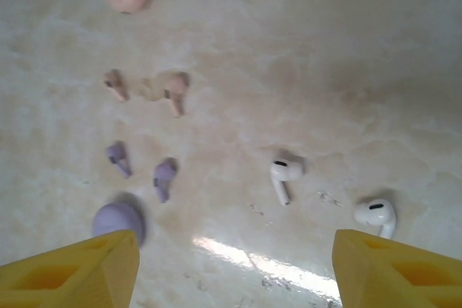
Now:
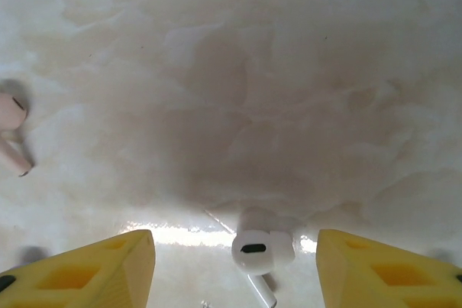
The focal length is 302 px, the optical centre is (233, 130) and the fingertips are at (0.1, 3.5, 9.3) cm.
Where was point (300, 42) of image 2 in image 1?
[322, 66]
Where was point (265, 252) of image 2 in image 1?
[286, 167]
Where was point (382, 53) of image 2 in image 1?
[362, 75]
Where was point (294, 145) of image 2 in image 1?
[312, 118]
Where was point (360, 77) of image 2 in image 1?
[349, 86]
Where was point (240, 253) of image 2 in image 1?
[273, 164]
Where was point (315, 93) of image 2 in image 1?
[326, 92]
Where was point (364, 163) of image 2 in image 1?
[347, 131]
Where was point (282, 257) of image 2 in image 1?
[295, 173]
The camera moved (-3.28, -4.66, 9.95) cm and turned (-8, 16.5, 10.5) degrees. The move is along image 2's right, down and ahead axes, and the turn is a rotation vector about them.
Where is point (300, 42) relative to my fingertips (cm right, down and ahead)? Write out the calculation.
Match in image 1: (322, 66)
Lens distortion: small
Corrected for the turn = (322, 66) rotated by (8, -16.5, -10.5) degrees = (218, 16)
Disparity in x = 218 - 300 = -82 px
Pixels from centre = 218 - 233 = -15 px
Depth = (focal length · move right - pixels from centre · move ahead) / disparity = (302 · (-3.28) - (-15) · 9.95) / (-82) = (-990.56 - (-149.25)) / (-82) = -841.31 / (-82) = 10.3 cm
Right of the camera = (x - centre x) · depth / focal length = (300 - 233) · 10.3 / 302 = 2.3 cm
Down from the camera = (y - centre y) · depth / focal length = (42 - 130) · 10.3 / 302 = -3.0 cm
From the fingertips = (right, down, depth) - fingertips = (2.3, -3.0, 10.3) - (0.1, 3.5, 9.3) = (2.2, -6.5, 1.0) cm
Is that point where the fingertips would close? no
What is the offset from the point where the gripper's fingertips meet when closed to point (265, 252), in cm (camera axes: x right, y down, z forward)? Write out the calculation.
Match in image 1: (286, 167)
Lens distortion: small
Corrected for the turn = (286, 167) rotated by (8, -16.5, -10.5) degrees = (201, 122)
Disparity in y = 122 - 252 = -130 px
Pixels from centre = 122 - 130 = -8 px
Depth = (focal length · move down - pixels from centre · move ahead) / disparity = (302 · (-4.66) - (-8) · 9.95) / (-130) = (-1407.32 - (-79.6)) / (-130) = -1327.72 / (-130) = 10.2 cm
Right of the camera = (x - centre x) · depth / focal length = (265 - 233) · 10.2 / 302 = 1.1 cm
Down from the camera = (y - centre y) · depth / focal length = (252 - 130) · 10.2 / 302 = 4.1 cm
From the fingertips = (right, down, depth) - fingertips = (1.1, 4.1, 10.2) - (0.1, 3.5, 9.3) = (1.0, 0.6, 0.9) cm
Is that point where the fingertips would close? maybe
